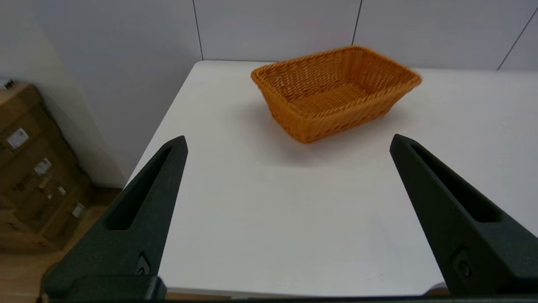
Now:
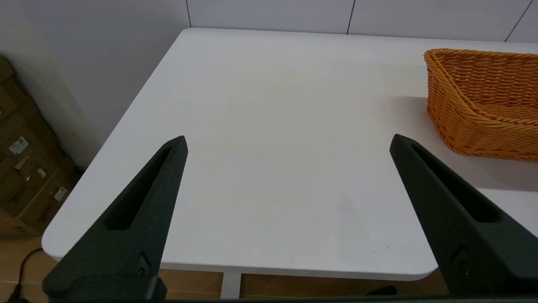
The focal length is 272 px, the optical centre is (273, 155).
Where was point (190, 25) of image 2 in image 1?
[202, 58]
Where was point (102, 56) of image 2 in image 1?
[121, 85]
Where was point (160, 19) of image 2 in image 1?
[174, 52]
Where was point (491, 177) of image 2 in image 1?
hidden
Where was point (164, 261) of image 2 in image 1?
[182, 286]
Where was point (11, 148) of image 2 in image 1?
[36, 168]
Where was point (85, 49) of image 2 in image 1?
[106, 80]
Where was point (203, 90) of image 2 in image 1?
[214, 124]
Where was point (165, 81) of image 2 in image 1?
[180, 115]
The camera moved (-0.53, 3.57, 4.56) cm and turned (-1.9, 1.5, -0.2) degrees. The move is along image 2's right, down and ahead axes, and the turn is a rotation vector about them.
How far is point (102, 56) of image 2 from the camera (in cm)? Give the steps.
Match in image 1: (121, 85)
Lens distortion: small
Without the rotation = (121, 85) rotated by (1.9, -1.5, 0.2) degrees = (110, 74)
Shift in y = 74 - 56 = 18 px
Pixels from centre = 74 - 155 = -81 px
Depth = (focal length × move down - pixels from centre × move ahead) / shift = (272 × 3.57 - (-81) × 4.56) / 18 = (971.04 - (-369.36)) / 18 = 1340.4 / 18 = 74.5 cm
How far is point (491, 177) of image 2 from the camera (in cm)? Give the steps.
Match in image 1: hidden, so can't triangulate
Estimated depth ≈ 36.5 cm
